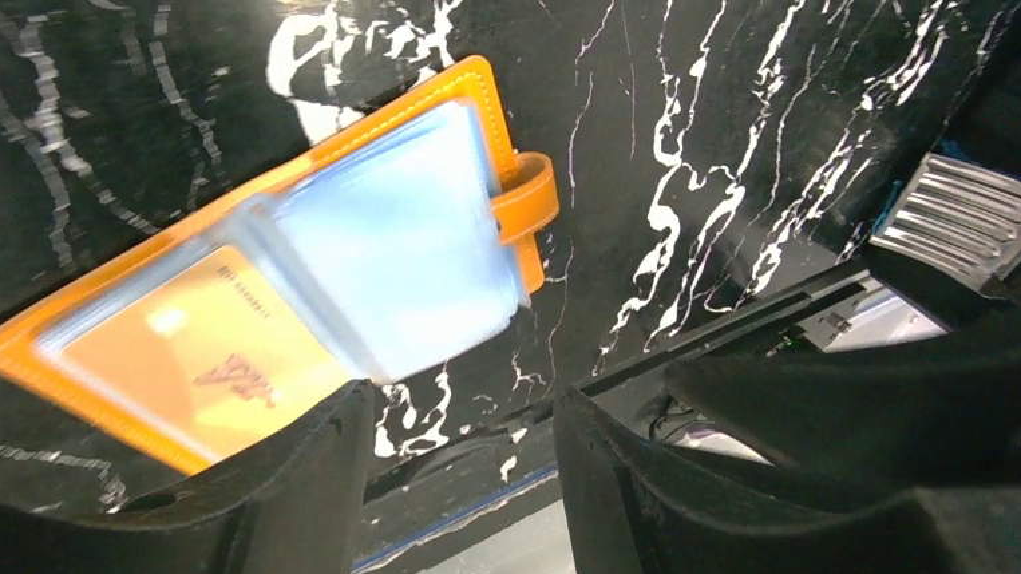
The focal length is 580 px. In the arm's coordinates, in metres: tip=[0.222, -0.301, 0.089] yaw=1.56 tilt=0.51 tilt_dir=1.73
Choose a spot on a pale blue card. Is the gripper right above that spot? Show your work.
Pale blue card: at (395, 241)
Where the gripper would land: (372, 268)
Offset right in the picture: about 0.008 m
Offset up in the picture: about 0.008 m
Picture right, in the arm's axes = (cos(yaw), sin(yaw)) = (cos(1.56), sin(1.56)) = (0.011, 1.000)
Picture up, in the arm's axes = (-sin(yaw), cos(yaw)) = (-1.000, 0.011)
Move = offset right * picture right + offset up * picture up = 0.008 * (0.011, 1.000) + 0.008 * (-1.000, 0.011) = (-0.008, 0.008) m
Goal = tip + move = (0.222, -0.301) + (-0.008, 0.008) = (0.214, -0.293) m
Distance to move = sqrt((-0.008)^2 + 0.008^2) = 0.011 m
Lined up (within 0.02 m)? 0.011 < 0.02, so yes
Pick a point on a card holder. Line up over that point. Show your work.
Card holder: at (19, 359)
Where the gripper would land: (372, 268)
Offset right in the picture: about -0.099 m
Offset up in the picture: about 0.003 m
Picture right, in the arm's axes = (cos(yaw), sin(yaw)) = (cos(1.56), sin(1.56)) = (0.011, 1.000)
Picture up, in the arm's axes = (-sin(yaw), cos(yaw)) = (-1.000, 0.011)
Move = offset right * picture right + offset up * picture up = -0.099 * (0.011, 1.000) + 0.003 * (-1.000, 0.011) = (-0.004, -0.099) m
Goal = tip + move = (0.222, -0.301) + (-0.004, -0.099) = (0.218, -0.400) m
Distance to move = sqrt((-0.004)^2 + (-0.099)^2) = 0.099 m
Lined up to begin with (within 0.02 m)? 0.099 >= 0.02, so no
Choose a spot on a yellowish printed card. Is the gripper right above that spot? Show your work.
Yellowish printed card: at (200, 353)
Where the gripper would land: (372, 268)
Offset right in the picture: about -0.058 m
Offset up in the picture: about -0.015 m
Picture right, in the arm's axes = (cos(yaw), sin(yaw)) = (cos(1.56), sin(1.56)) = (0.011, 1.000)
Picture up, in the arm's axes = (-sin(yaw), cos(yaw)) = (-1.000, 0.011)
Move = offset right * picture right + offset up * picture up = -0.058 * (0.011, 1.000) + (-0.015) * (-1.000, 0.011) = (0.014, -0.058) m
Goal = tip + move = (0.222, -0.301) + (0.014, -0.058) = (0.236, -0.359) m
Distance to move = sqrt(0.014^2 + (-0.058)^2) = 0.060 m
Lined up (within 0.02 m)? 0.060 >= 0.02, so no
